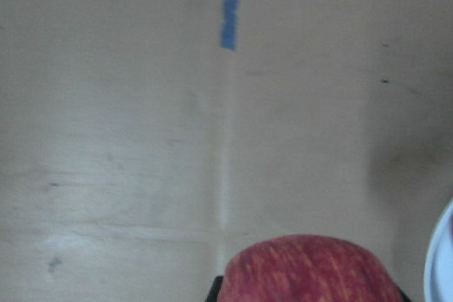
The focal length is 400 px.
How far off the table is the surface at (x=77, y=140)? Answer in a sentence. Relative to the table, the height of the surface at (x=77, y=140) is 0mm.
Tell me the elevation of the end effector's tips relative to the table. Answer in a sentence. The fingertips are 128mm off the table.
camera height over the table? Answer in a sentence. The lens's height over the table is 275mm.
